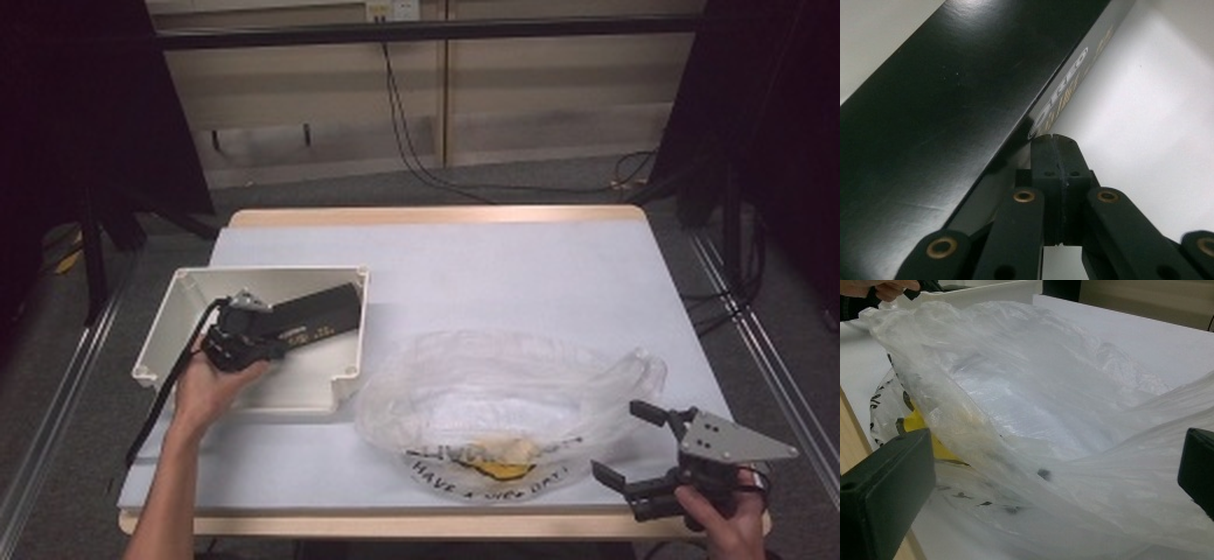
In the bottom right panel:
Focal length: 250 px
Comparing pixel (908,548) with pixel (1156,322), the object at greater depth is pixel (1156,322).
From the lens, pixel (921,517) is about 0.172 m away.
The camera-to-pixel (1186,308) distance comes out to 1.318 m.
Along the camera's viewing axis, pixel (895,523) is 0.066 m out.
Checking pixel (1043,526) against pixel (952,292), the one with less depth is pixel (1043,526).
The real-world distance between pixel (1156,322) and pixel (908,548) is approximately 0.501 m.
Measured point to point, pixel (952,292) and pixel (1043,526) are 0.313 m apart.
